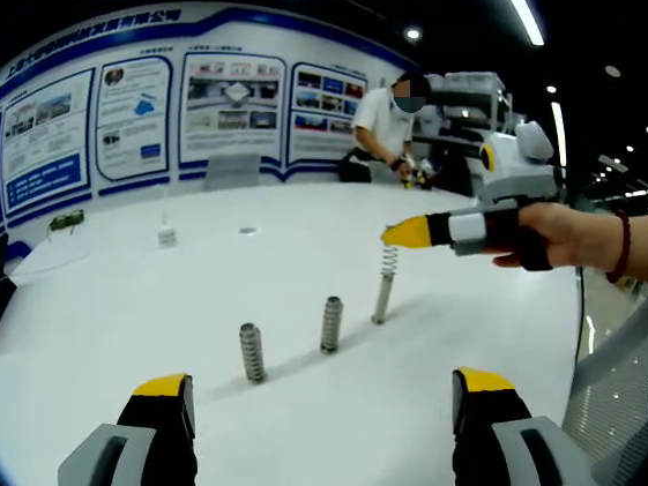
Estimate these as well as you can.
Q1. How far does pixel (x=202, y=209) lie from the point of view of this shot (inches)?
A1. 26.6 in

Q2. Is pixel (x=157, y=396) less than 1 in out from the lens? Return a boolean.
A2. False

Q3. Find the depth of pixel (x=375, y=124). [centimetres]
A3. 142.8 cm

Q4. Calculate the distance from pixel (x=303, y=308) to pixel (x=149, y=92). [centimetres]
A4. 219.3 cm

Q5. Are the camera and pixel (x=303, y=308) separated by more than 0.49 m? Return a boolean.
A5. False

